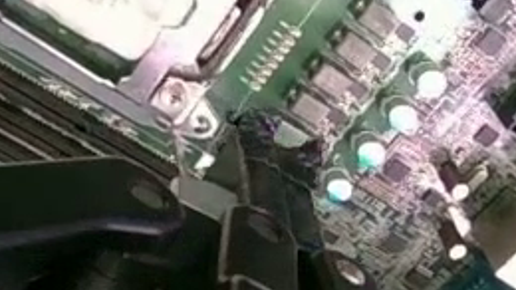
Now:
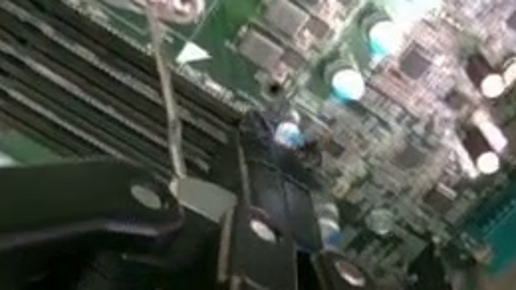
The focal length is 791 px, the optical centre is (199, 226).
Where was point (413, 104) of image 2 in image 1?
[396, 201]
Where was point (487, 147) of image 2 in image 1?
[457, 238]
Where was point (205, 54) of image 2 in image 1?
[219, 163]
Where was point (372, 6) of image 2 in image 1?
[360, 125]
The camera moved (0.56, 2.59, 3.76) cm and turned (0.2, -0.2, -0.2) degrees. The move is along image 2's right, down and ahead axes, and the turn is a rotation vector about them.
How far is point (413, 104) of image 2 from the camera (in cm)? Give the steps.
Match in image 1: (396, 201)
Lens distortion: small
Corrected for the turn = (396, 201) rotated by (-0.2, 0.2, 0.2) degrees = (399, 204)
Shift in y = 204 - 104 = 100 px
Pixels from centre = 204 - 226 = -22 px
Depth = (focal length * move down - pixels from centre * move ahead) / shift = (791 * 2.59 - (-22) * 3.76) / 100 = (2048.69 - (-82.72)) / 100 = 2131.41 / 100 = 21.3 cm
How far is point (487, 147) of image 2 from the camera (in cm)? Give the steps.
Match in image 1: (457, 238)
Lens distortion: small
Corrected for the turn = (457, 238) rotated by (-0.2, 0.2, 0.2) degrees = (460, 242)
Shift in y = 242 - 147 = 95 px
Pixels from centre = 242 - 226 = 16 px
Depth = (focal length * move down - pixels from centre * move ahead) / shift = (791 * 2.59 - 16 * 3.76) / 95 = (2048.69 - 60.16) / 95 = 1988.53 / 95 = 20.9 cm
